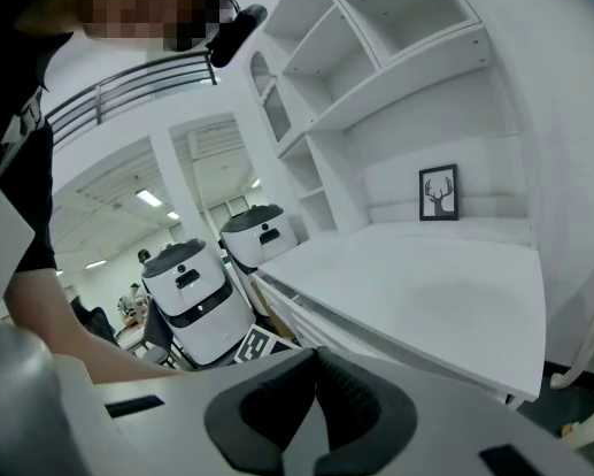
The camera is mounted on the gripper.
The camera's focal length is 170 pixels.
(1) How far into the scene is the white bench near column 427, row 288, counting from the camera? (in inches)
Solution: The depth is 11.3 inches.
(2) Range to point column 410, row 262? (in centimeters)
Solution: Close to 40.0 centimeters.
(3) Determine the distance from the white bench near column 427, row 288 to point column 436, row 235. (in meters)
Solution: About 0.289 meters.
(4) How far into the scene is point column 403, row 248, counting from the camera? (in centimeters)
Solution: Point column 403, row 248 sits about 48.7 centimeters away.
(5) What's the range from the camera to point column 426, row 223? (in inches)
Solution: Looks like 23.5 inches.
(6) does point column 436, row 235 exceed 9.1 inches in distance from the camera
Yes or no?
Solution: Yes.
